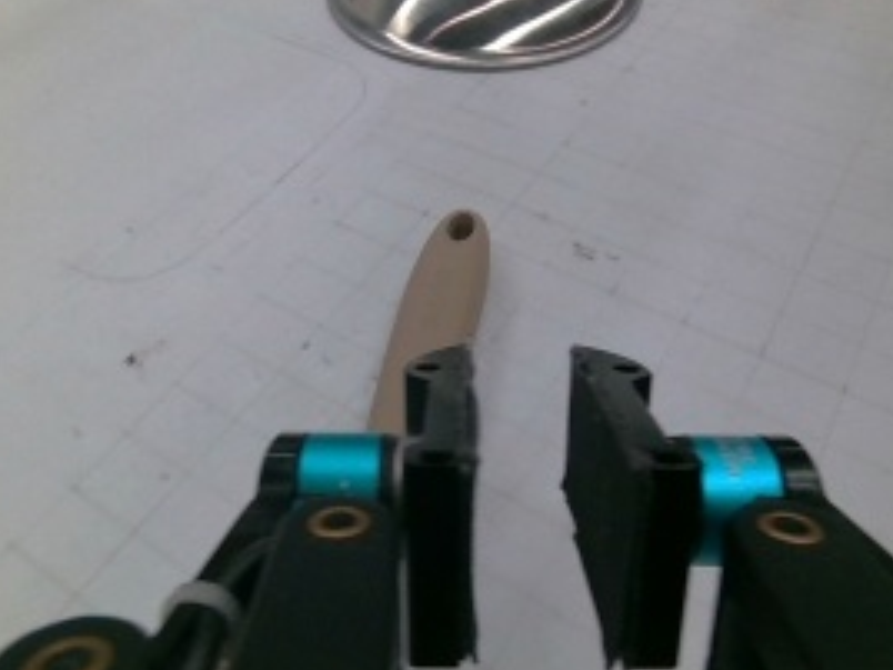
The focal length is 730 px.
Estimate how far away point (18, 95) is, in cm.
30.3
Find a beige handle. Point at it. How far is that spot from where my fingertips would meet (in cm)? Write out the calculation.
Where the fingertips would meet: at (511, 424), depth ≈ 11.4 cm
Beige handle: at (448, 285), depth ≈ 21.7 cm
Forward = object depth - fingertip depth = 21.7 - 11.4 = 10.3 cm
Right of the fingertips ≈ -1.0 cm
Down from the fingertips ≈ -3.5 cm
Straight-line distance = √(forward² + right² + down²) = √(10.3² + (-1.0)² + (-3.5)²) = 10.9 cm
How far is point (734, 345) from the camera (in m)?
0.217
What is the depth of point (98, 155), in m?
0.278
